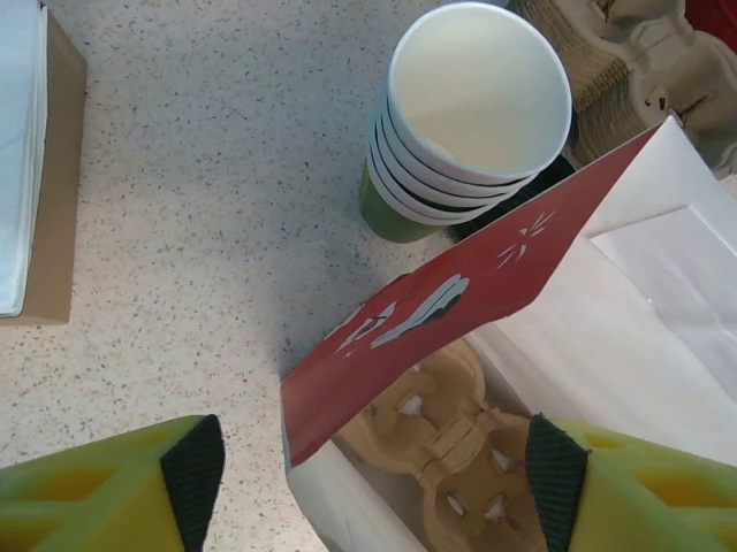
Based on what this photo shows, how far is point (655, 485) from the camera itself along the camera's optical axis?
70 millimetres

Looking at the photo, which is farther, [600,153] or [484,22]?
[600,153]

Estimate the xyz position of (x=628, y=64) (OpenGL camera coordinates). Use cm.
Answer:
(18.4, 14.9, -31.4)

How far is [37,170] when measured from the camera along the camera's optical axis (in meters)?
0.270

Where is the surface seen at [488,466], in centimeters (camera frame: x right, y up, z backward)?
(8.4, -13.4, -31.3)

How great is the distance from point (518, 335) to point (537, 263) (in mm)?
157

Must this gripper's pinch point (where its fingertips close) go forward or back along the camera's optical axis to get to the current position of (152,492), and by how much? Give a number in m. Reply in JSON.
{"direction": "back", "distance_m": 0.027}

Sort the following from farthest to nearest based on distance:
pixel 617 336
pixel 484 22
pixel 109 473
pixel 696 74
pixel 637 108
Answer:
pixel 696 74
pixel 637 108
pixel 484 22
pixel 617 336
pixel 109 473

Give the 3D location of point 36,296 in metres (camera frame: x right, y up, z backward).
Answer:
(-0.201, -0.013, -0.269)

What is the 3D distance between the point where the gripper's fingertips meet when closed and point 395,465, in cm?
21.0

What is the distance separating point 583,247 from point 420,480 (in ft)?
0.659

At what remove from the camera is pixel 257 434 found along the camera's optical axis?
1.046ft

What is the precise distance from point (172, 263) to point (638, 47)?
0.372m

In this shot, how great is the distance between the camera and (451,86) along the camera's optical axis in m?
0.222

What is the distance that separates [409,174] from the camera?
0.218 meters

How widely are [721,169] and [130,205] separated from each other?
0.424 m

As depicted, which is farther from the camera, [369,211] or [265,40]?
[265,40]

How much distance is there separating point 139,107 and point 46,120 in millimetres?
79

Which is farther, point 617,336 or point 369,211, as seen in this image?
point 369,211

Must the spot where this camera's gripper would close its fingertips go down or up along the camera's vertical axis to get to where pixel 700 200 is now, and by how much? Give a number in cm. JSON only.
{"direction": "up", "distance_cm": 5.2}

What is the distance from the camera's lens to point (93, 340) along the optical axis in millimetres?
311

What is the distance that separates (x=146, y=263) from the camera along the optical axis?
32.6 cm

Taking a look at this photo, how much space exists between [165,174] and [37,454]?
21.1cm

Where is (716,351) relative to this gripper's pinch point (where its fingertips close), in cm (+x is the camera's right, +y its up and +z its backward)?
(10.5, 1.1, -4.3)

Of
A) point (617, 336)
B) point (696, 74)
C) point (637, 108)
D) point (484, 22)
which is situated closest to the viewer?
point (617, 336)

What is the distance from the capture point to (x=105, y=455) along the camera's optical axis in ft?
0.236

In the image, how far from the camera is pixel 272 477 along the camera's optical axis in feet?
1.034
